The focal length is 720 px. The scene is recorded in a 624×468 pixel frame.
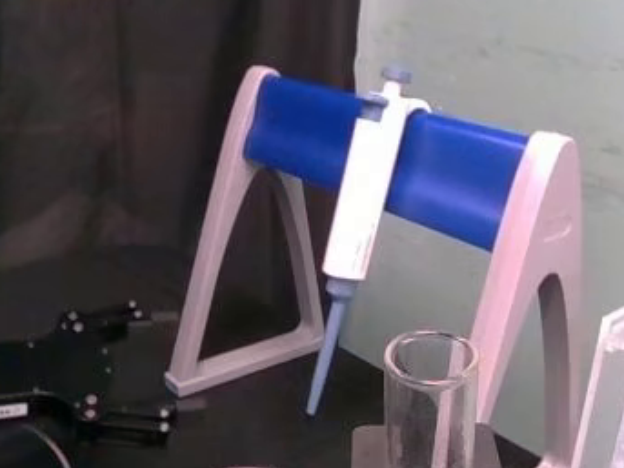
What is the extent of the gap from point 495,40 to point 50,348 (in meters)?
0.621

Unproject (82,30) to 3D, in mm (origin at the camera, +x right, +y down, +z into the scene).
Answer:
(-257, -230, 820)

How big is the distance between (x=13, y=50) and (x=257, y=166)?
358 millimetres

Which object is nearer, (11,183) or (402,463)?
(402,463)

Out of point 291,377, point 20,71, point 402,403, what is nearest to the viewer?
point 402,403

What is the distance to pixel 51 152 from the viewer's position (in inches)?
33.67

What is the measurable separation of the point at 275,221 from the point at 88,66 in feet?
1.064

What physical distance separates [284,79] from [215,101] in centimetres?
37.7

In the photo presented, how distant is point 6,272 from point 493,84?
2.012ft

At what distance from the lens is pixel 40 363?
0.440 m

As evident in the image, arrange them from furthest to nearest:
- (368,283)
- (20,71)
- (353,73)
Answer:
1. (368,283)
2. (353,73)
3. (20,71)

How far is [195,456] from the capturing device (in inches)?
21.77

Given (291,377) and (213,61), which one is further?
(213,61)

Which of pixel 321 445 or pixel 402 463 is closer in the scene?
pixel 402 463

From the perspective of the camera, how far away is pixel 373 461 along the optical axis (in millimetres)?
147

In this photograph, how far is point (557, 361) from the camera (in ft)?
1.528

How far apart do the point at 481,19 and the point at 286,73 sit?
0.259 meters

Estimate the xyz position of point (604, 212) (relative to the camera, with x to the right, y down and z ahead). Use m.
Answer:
(0.331, -0.025, 0.786)

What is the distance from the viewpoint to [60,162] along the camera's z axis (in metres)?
0.868

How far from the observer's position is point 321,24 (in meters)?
0.925

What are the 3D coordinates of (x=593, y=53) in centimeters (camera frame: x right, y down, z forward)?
(30.7, -19.6, 75.4)

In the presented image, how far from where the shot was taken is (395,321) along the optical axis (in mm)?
1072

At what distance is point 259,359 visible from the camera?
675 mm
